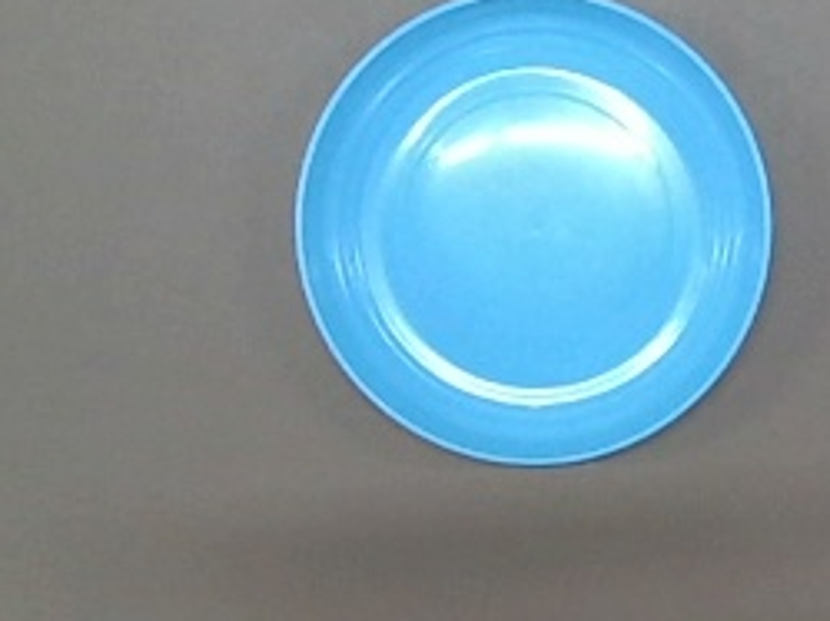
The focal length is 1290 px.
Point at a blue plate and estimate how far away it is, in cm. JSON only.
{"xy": [532, 237], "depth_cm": 55.2}
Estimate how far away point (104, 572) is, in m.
0.572
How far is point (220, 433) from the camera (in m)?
0.566
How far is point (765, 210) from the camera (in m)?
0.532
